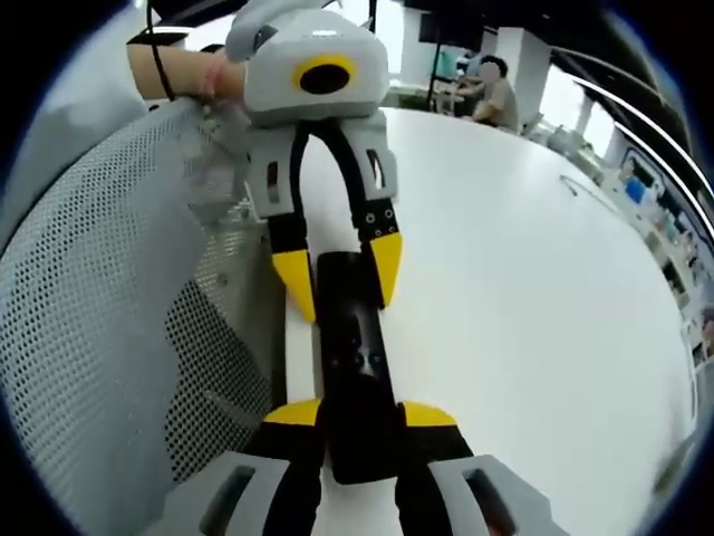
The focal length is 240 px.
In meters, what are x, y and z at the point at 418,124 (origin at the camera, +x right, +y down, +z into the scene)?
(0.157, -0.416, 0.486)

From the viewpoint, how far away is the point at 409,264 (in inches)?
7.54

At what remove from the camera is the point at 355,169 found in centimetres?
12.5

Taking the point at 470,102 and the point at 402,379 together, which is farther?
the point at 470,102

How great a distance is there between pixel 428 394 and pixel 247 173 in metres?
0.169

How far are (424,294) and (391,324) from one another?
3.7 centimetres

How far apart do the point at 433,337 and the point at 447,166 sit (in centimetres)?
29.4

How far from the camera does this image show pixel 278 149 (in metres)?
0.112

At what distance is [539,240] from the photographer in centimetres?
22.6

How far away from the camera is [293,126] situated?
110 millimetres

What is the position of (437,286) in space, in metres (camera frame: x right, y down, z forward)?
(0.063, -0.001, 0.178)

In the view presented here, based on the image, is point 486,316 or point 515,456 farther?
point 486,316

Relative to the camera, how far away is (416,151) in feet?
1.153

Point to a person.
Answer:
[491,95]

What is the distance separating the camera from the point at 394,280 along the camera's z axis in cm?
14.0

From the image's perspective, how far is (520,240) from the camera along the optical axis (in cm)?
22.1

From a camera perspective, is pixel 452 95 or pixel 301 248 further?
pixel 452 95

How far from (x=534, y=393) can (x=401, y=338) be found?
0.373ft
